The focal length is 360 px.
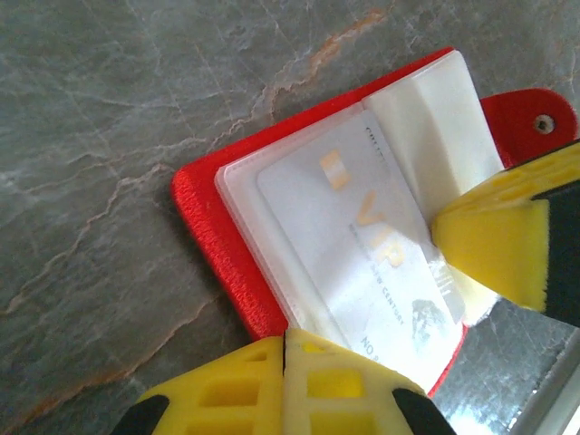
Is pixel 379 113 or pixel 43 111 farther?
pixel 379 113

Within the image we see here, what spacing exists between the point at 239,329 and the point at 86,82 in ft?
0.24

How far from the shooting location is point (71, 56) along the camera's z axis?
83 millimetres

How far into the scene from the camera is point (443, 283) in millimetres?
129

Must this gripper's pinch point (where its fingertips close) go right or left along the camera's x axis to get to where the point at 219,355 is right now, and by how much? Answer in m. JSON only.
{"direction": "left", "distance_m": 0.019}

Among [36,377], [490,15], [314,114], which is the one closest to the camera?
[36,377]

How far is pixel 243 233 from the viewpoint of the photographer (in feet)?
0.30

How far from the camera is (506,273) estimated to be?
0.11 m

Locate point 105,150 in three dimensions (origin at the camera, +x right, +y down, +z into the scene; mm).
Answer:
(-43, -16, 85)

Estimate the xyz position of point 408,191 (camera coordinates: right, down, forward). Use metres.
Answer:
(0.043, -0.009, 0.125)

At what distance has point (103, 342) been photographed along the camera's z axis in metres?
0.08

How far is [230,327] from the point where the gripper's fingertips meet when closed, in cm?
1.7

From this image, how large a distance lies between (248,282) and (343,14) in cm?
10.9

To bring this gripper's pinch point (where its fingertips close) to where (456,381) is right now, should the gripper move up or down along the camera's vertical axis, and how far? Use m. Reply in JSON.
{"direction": "down", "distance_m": 0.032}

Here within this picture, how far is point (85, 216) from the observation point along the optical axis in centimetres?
8.1

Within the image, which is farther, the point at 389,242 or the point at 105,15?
the point at 389,242

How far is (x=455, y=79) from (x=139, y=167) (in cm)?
12.9

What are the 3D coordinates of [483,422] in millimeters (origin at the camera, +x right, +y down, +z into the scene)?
(84, 87, 151)

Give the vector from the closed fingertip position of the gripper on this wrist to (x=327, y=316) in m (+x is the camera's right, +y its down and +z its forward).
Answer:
(0.011, -0.007, 0.007)

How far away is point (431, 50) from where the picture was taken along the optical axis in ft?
0.54

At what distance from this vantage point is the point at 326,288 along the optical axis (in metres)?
0.10

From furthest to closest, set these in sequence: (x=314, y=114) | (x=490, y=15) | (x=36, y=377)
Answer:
(x=490, y=15)
(x=314, y=114)
(x=36, y=377)

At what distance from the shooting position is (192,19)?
102 millimetres

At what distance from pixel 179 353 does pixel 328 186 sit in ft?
0.20

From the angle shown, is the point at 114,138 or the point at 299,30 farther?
the point at 299,30

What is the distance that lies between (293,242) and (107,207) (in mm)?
47

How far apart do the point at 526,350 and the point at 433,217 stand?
4.09 inches
